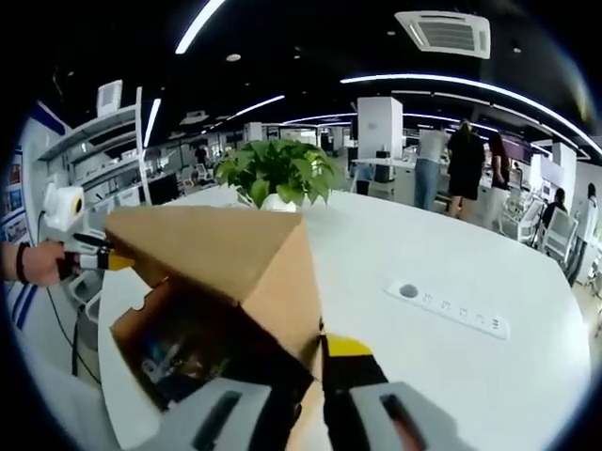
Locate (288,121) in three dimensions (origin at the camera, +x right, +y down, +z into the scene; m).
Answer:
(-0.670, -3.859, 5.508)

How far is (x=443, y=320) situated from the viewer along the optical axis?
275 mm

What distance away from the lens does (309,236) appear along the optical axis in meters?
0.59

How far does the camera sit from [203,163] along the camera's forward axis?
4.66 meters

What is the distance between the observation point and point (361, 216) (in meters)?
0.72

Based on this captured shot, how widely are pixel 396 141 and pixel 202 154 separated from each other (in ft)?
17.76

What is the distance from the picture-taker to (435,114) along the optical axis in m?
4.29

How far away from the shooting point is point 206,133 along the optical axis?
198.78 inches

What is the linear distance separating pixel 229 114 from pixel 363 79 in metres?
4.10

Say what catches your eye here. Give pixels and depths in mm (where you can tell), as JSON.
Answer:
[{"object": "potted plant", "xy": [277, 174], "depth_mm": 518}, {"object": "socket strip", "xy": [451, 305], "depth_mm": 302}, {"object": "open box", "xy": [127, 343]}]

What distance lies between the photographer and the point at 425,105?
4119 mm

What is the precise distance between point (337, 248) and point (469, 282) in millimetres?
360

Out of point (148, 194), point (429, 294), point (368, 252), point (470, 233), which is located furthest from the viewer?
point (148, 194)

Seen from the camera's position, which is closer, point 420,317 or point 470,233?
point 420,317

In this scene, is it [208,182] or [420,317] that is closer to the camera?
[420,317]

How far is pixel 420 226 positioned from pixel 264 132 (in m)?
6.31

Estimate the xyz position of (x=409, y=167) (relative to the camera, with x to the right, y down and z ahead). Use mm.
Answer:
(1510, -1115, 2565)

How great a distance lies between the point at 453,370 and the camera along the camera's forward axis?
186mm
